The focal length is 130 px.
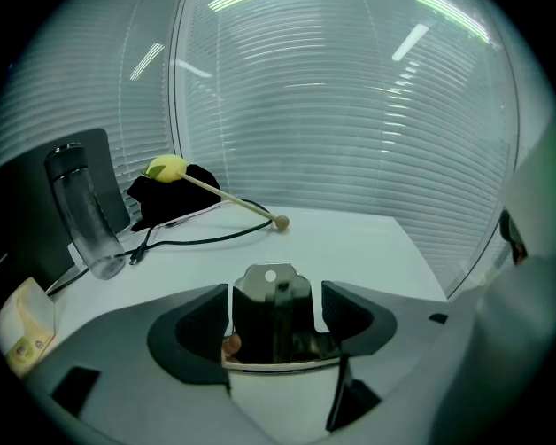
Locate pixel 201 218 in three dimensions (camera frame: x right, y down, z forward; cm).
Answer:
(-17.1, -0.9, 27.5)

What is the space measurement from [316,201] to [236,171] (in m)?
0.245

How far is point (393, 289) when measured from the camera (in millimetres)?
112

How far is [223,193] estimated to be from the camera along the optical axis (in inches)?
9.45

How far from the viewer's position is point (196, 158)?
1.276 feet

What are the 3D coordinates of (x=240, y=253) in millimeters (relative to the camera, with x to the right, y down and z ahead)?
(-53, 43, 181)

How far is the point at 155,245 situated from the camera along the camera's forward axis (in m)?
0.190

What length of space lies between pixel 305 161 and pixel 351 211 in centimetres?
17.7

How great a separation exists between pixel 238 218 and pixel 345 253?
0.205m

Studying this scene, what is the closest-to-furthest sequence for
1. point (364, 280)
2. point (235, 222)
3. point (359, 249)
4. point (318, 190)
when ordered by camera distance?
point (364, 280), point (359, 249), point (235, 222), point (318, 190)

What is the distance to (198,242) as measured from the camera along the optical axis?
193 mm

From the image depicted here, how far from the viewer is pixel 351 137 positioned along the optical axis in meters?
0.246

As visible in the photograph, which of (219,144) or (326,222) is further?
(219,144)

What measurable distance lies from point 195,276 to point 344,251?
0.200 metres

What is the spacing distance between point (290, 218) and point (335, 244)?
10.2 cm

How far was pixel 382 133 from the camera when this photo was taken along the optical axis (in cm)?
21.8

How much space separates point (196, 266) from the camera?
0.158m

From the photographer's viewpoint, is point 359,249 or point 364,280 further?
point 359,249

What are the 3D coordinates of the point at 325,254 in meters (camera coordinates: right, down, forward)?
(0.063, 0.043, 0.171)

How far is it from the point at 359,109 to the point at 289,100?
0.524 ft

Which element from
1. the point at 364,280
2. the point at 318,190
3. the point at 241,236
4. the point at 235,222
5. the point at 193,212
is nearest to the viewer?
the point at 364,280

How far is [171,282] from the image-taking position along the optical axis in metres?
0.133

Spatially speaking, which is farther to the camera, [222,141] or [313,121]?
[222,141]
